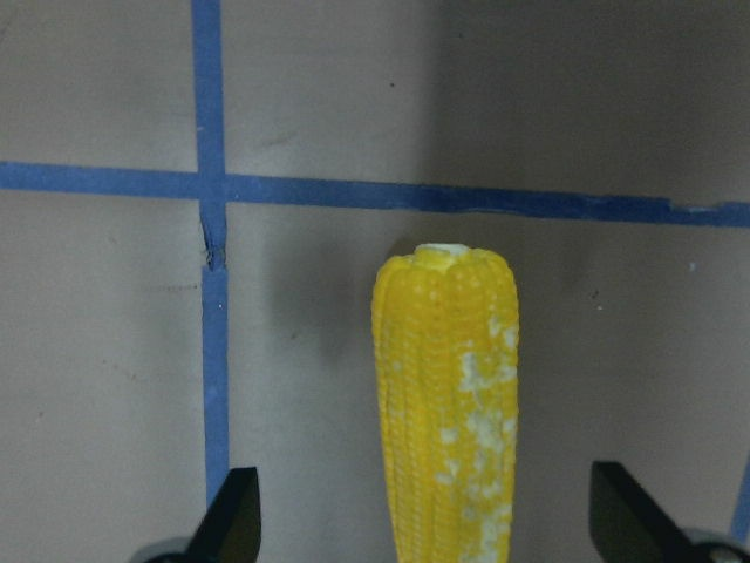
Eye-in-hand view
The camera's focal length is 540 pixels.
side offset from the jaws to the corn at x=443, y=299: 0.7 cm right
Up/down (gripper camera) from the gripper axis to the corn: up
depth reading for the corn: 16.1 cm
